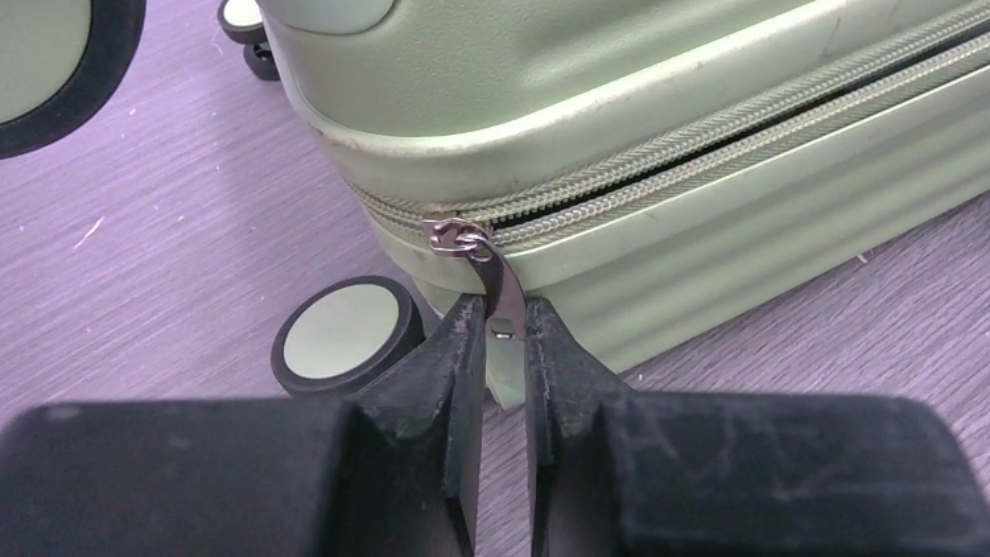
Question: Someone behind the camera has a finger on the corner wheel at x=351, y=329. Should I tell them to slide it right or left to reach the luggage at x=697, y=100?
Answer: right

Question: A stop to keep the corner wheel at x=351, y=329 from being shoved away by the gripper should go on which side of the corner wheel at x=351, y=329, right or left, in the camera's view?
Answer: left

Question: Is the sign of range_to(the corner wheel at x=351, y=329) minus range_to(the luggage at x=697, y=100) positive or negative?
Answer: positive

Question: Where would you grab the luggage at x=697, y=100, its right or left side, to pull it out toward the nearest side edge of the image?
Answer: right

